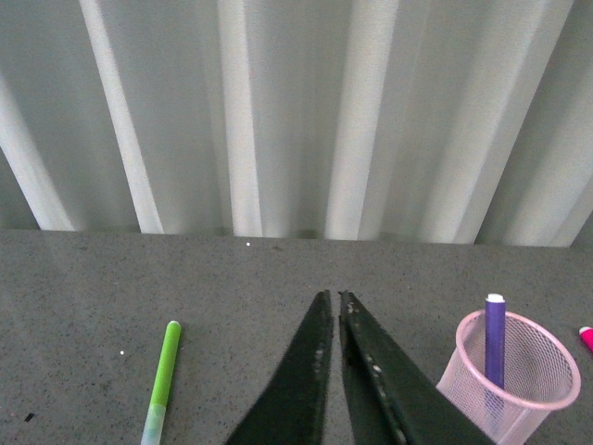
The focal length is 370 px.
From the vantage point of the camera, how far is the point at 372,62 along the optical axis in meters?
0.413

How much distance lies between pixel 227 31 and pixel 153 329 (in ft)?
1.123

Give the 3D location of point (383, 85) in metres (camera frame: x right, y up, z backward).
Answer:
(0.101, 0.165, -0.427)

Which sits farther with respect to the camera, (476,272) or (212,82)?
(476,272)

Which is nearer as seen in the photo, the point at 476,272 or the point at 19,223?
the point at 476,272

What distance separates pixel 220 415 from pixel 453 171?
432 millimetres

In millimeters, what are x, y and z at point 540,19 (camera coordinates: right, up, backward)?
(259, 220, -388)

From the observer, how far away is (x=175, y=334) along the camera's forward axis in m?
0.400

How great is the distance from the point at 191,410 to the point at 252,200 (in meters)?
0.281

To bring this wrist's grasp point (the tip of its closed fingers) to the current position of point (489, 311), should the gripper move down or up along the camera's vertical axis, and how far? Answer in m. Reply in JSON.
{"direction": "down", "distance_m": 0.048}

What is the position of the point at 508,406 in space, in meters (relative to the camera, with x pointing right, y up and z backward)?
(0.154, -0.129, -0.266)

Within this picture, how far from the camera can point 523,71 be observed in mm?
425

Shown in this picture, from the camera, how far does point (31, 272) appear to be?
48.8 centimetres

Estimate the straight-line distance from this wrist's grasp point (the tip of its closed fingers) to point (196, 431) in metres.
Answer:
0.291

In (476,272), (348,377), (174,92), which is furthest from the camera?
(476,272)

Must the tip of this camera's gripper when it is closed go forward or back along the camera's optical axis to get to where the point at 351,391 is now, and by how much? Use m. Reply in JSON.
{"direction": "back", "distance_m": 0.018}

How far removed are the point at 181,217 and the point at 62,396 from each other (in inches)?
11.19

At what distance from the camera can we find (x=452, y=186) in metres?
0.538

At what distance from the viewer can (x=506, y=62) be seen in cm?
42.4

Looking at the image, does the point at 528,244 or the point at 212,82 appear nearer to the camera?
the point at 212,82

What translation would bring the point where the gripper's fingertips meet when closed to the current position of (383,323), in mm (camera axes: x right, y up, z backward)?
(94, -92, -338)

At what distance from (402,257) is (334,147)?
190 mm

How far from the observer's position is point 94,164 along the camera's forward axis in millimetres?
544

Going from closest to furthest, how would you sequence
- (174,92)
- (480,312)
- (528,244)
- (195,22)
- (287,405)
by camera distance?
1. (287,405)
2. (480,312)
3. (195,22)
4. (174,92)
5. (528,244)

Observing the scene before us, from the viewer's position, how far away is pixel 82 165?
1.747 feet

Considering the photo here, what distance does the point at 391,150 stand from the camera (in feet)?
1.619

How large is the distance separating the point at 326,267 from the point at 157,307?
0.748ft
